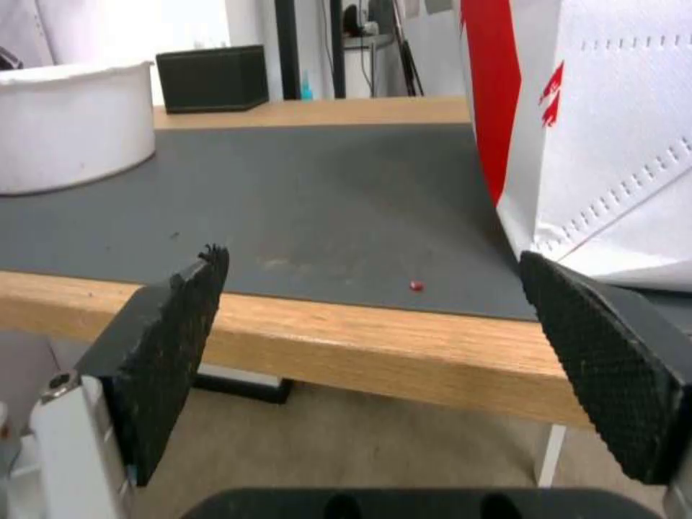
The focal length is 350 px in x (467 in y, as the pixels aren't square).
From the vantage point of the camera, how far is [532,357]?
0.20 m

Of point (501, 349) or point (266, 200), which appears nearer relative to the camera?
point (501, 349)

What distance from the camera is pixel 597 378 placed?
89 mm

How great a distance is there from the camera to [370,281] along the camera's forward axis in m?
0.25

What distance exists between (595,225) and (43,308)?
1.313 feet

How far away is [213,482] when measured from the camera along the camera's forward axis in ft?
3.45

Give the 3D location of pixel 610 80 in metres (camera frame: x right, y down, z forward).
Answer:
(0.139, -0.070, 0.185)

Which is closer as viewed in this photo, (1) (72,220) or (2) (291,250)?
(2) (291,250)

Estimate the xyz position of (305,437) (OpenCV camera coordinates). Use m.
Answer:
(-0.138, 0.437, 1.133)

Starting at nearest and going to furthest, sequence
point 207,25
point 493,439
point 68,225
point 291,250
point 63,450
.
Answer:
point 63,450 < point 291,250 < point 68,225 < point 207,25 < point 493,439

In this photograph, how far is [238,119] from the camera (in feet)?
2.27

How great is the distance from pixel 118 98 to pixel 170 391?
433mm

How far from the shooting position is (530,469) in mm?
1007

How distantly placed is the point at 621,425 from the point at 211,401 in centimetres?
136.5

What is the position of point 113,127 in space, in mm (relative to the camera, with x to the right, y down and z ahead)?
(-281, -116, 418)

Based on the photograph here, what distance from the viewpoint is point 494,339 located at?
20.8 cm

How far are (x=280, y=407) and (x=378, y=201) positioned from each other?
1021mm

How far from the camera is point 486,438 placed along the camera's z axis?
42.73 inches

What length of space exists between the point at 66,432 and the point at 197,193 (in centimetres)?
36.1

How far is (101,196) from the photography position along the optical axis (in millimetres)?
412

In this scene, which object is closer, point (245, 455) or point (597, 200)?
point (597, 200)

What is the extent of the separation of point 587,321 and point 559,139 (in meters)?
0.14

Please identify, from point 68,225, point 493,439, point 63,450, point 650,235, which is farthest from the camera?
point 493,439
